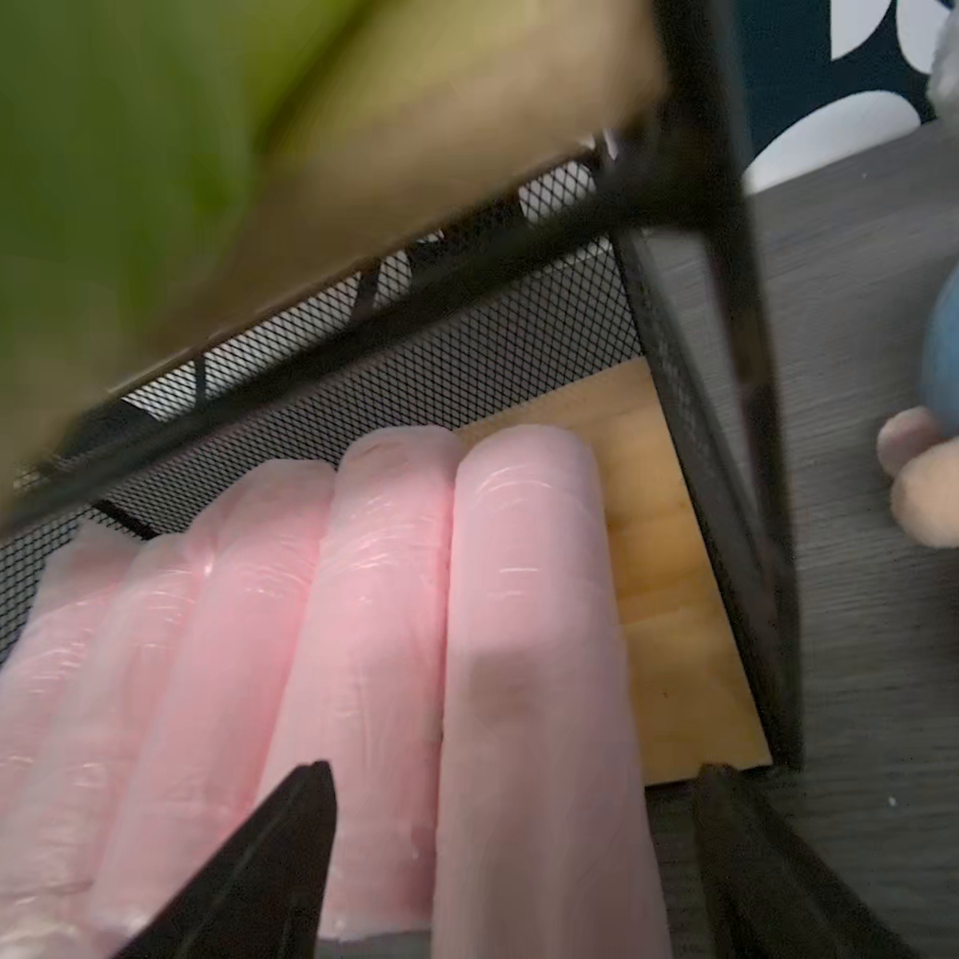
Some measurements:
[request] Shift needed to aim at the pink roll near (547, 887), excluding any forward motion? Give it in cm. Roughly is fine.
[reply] 0 centimetres right and 2 centimetres down, roughly.
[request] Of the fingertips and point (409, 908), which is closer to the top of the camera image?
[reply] The fingertips are nearer the top of the camera image than point (409, 908).
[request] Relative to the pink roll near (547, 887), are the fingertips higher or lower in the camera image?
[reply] The fingertips are higher in the camera image.
